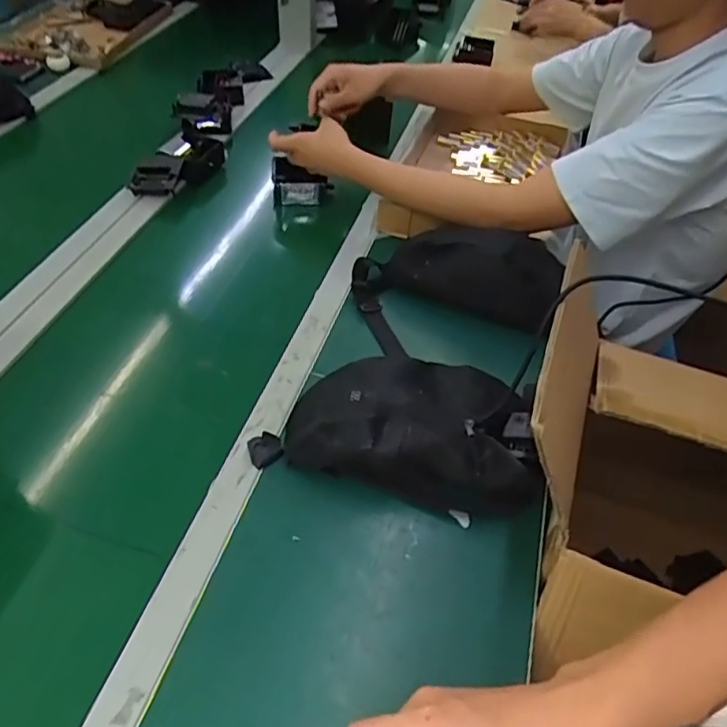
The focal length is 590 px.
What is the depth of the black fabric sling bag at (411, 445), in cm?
64.8
